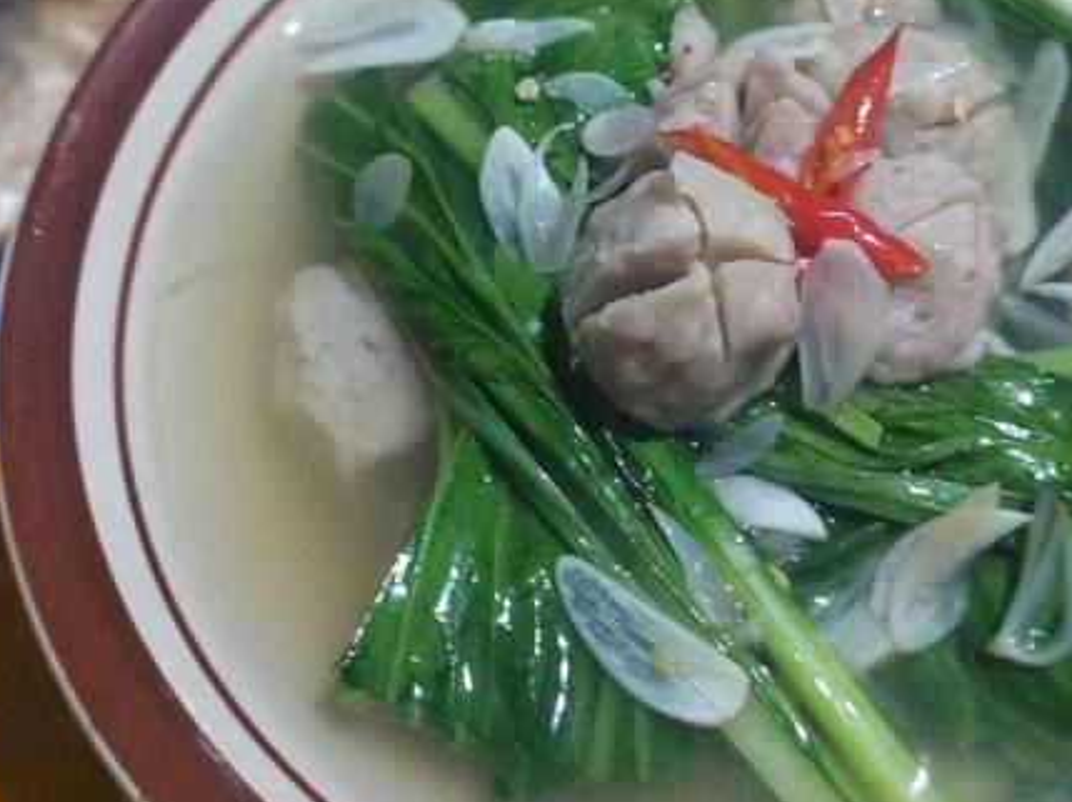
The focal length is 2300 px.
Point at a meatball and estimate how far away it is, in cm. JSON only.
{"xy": [908, 103], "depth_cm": 32.3}
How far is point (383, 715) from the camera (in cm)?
29.8
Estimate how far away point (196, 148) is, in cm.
33.5
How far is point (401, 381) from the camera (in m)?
0.328
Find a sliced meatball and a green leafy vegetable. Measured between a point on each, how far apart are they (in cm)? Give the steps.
Sliced meatball: at (683, 296), depth ≈ 29.1 cm
Green leafy vegetable: at (583, 458), depth ≈ 30.8 cm
Offset across the image ≈ 2.5 cm
Depth offset = 30.8 − 29.1 = 1.7 cm
Total distance = √(offset across the image² + depth offset²) = √(2.5² + 1.7²) = 3.0 cm
